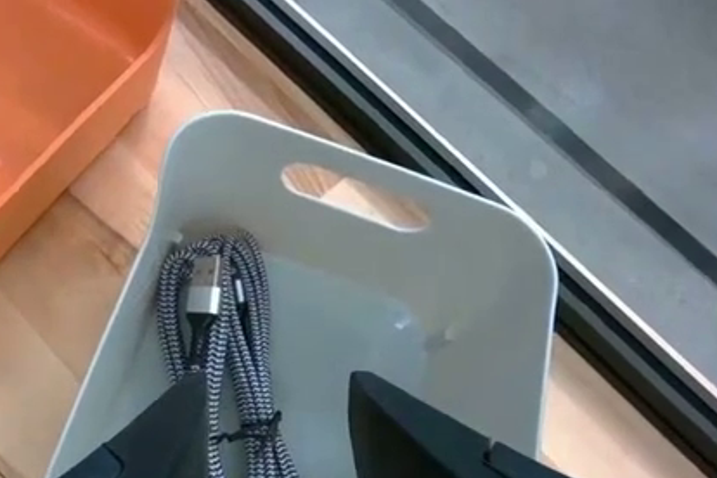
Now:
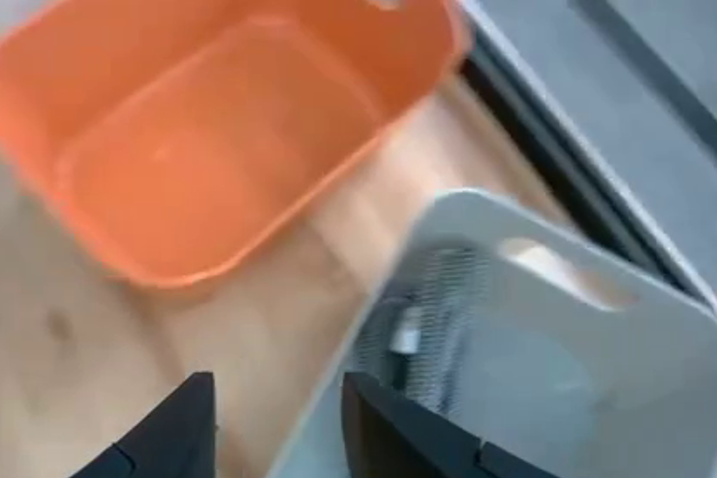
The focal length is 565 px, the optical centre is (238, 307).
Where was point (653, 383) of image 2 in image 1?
[474, 301]
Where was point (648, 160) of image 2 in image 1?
[462, 114]
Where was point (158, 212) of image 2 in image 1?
out of view
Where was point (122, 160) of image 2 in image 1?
out of view
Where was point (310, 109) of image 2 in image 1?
[60, 67]
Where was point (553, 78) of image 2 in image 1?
[366, 50]
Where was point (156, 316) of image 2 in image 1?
out of view
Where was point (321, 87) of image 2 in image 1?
[69, 40]
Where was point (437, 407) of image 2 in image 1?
[251, 381]
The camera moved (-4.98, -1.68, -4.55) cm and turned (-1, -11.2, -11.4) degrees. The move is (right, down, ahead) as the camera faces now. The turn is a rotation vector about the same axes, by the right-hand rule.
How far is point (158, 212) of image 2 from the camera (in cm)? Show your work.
In image 1: out of view, so can't triangulate
Depth ~ 30.7 cm
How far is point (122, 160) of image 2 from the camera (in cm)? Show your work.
In image 1: out of view, so can't triangulate
Depth ~ 31.5 cm
